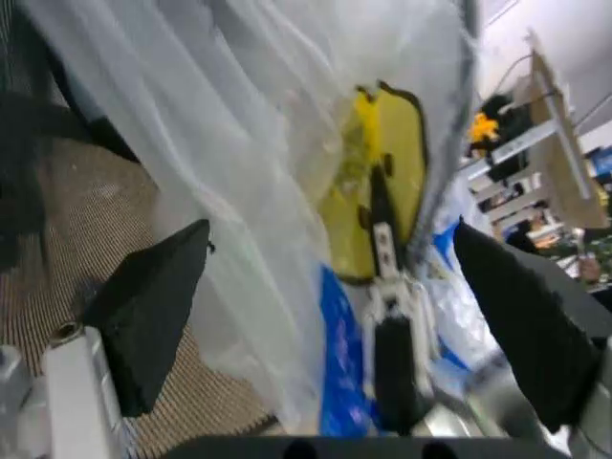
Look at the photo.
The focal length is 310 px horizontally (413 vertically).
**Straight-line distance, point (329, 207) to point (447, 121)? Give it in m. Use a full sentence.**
The real-world distance between point (329, 207) and point (447, 121) is approximately 0.087 meters.

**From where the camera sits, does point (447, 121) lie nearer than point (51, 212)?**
yep

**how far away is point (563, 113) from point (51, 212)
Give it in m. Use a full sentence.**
Going straight from point (51, 212) to point (563, 113) covers 1.778 meters.

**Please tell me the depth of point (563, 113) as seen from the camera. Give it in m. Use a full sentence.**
The depth of point (563, 113) is 1.348 meters.

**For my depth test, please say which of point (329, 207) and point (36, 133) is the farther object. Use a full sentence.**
Ranking point (329, 207) and point (36, 133) by depth, the farther comes out as point (36, 133).

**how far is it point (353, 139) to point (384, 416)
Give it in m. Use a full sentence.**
The distance separating point (353, 139) and point (384, 416) is roughly 0.135 meters.

